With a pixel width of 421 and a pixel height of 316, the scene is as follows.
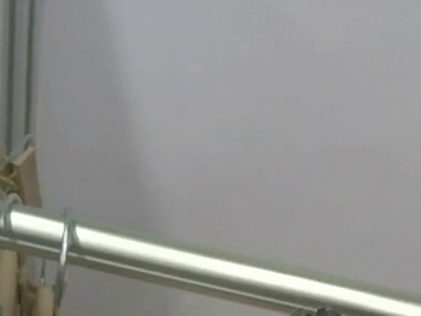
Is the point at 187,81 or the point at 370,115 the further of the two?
the point at 187,81

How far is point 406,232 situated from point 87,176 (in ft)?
1.393

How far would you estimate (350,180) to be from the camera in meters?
0.678

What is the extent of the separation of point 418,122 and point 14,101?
1.646 ft

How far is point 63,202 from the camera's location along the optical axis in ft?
2.883

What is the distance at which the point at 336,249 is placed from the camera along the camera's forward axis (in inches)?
27.55

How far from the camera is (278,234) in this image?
0.733 meters

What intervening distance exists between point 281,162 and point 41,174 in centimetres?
34.9

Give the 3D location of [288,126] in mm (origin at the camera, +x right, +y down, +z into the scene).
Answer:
(90, -35, 704)

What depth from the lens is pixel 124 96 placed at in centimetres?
80.1

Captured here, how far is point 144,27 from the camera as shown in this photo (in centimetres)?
76.9

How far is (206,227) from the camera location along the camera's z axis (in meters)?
0.780

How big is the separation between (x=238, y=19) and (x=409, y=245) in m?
0.316

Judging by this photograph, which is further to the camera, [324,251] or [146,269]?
[324,251]

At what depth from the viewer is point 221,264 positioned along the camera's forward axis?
0.819 feet

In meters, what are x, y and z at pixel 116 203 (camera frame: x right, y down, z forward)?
(-0.117, 0.062, 0.838)

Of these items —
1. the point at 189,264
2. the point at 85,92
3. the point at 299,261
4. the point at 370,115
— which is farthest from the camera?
the point at 85,92

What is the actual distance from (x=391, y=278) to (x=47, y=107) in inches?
19.38

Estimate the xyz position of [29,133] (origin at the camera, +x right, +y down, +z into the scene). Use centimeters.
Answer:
(-22.4, -2.7, 85.0)

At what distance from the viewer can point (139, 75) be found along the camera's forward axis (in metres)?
0.785

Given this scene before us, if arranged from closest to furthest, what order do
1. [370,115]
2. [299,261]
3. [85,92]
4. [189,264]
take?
1. [189,264]
2. [370,115]
3. [299,261]
4. [85,92]
